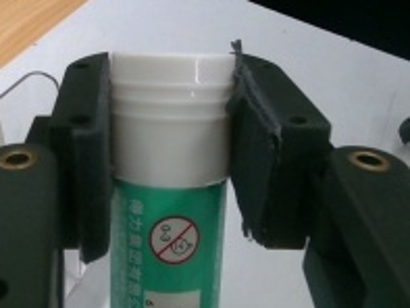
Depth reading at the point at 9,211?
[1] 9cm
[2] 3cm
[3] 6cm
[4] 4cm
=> 3
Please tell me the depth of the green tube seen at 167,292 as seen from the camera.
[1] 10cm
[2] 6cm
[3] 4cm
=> 1
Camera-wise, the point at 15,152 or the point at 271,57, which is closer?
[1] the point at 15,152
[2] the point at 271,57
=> 1
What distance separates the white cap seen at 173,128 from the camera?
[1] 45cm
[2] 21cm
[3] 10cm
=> 3
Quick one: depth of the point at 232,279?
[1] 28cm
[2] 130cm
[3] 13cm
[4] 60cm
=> 1
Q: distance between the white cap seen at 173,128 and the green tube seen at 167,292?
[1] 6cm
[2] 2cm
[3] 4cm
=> 3
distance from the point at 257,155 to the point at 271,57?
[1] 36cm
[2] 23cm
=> 1
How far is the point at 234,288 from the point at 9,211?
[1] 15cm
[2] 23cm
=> 2
